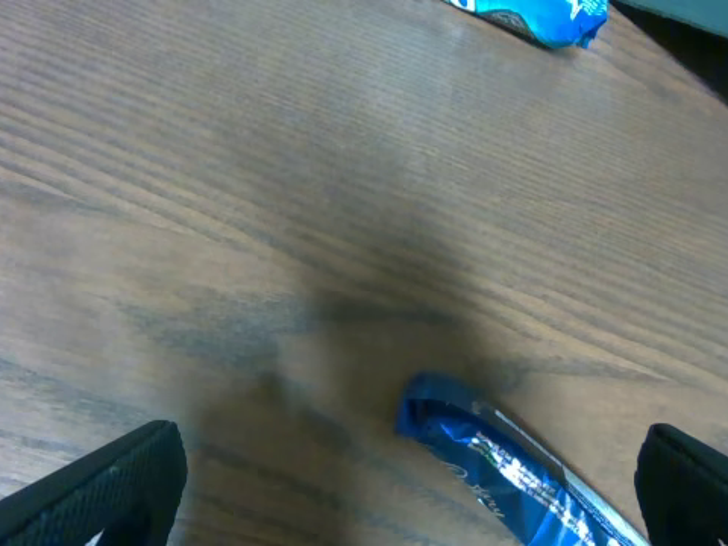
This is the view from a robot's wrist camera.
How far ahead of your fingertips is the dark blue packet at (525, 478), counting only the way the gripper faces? around 5.9 centimetres
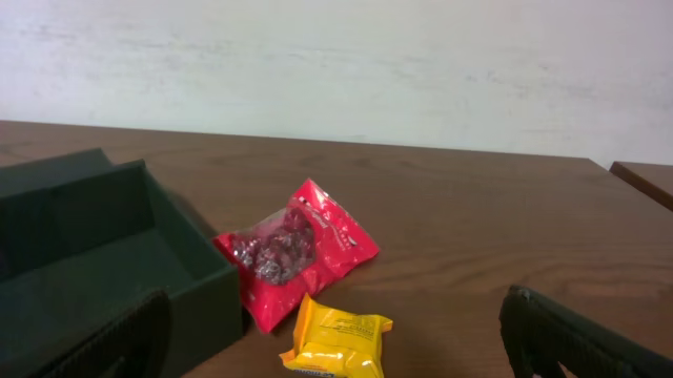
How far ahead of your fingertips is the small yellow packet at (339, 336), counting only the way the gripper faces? around 11.0 centimetres
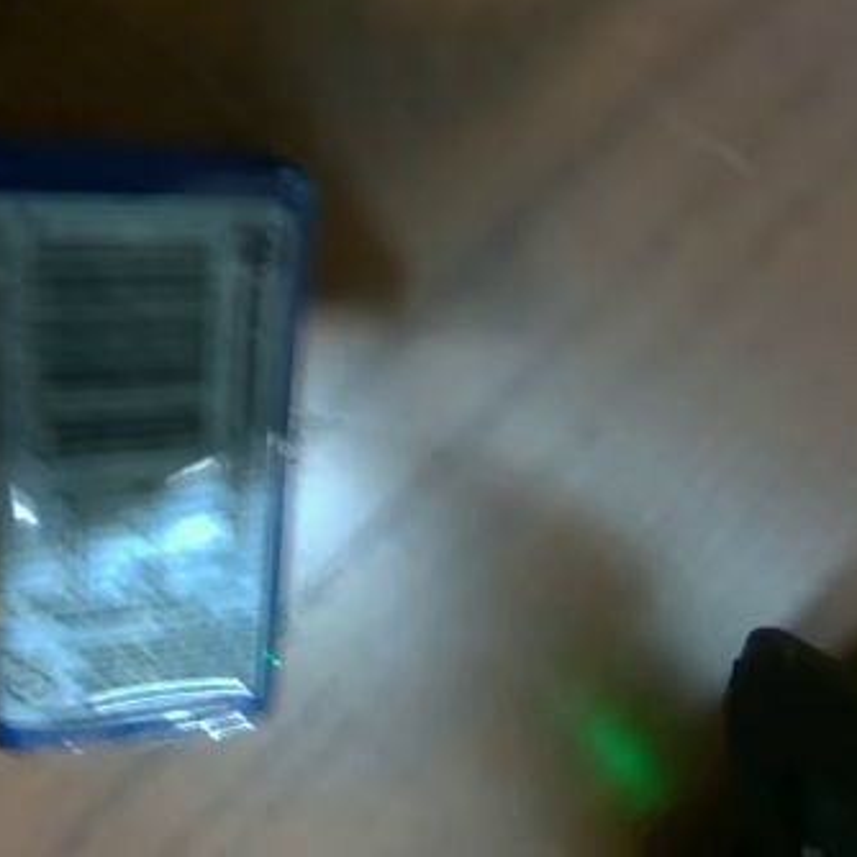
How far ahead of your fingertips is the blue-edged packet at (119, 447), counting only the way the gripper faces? around 1.3 centimetres
